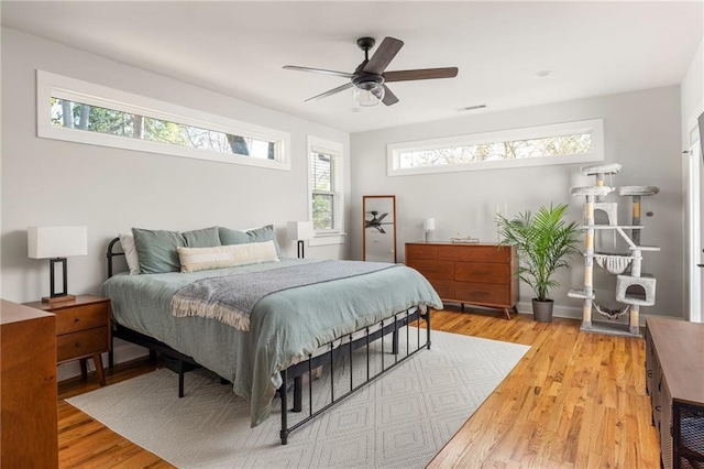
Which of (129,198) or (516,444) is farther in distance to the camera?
(129,198)

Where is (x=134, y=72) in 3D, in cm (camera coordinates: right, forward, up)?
(-209, 378, 156)

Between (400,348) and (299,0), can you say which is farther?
(400,348)

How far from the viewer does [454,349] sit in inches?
151

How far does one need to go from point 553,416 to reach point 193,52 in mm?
3951

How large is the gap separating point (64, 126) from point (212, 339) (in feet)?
7.96

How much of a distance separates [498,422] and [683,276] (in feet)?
11.2

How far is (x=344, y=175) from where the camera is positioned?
22.1 ft

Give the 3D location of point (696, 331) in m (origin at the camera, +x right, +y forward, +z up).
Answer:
(1.88, 2.14, -0.53)

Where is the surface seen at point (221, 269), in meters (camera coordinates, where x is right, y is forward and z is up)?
(-1.23, 3.71, -0.33)

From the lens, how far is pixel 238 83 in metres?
4.21

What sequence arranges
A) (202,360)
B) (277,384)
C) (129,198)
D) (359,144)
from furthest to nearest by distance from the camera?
(359,144)
(129,198)
(202,360)
(277,384)

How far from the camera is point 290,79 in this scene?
13.4ft

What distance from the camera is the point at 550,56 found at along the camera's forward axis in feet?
11.7

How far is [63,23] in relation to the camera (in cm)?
294

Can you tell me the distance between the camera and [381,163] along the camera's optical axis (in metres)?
6.57

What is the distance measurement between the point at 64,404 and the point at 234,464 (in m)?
1.55

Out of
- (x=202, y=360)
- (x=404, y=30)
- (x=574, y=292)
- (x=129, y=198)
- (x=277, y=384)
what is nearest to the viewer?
(x=277, y=384)

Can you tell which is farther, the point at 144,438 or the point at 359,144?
the point at 359,144

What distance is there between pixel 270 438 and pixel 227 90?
370cm

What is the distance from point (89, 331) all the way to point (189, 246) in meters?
1.13

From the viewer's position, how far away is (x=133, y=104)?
378cm

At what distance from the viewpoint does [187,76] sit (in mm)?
4031
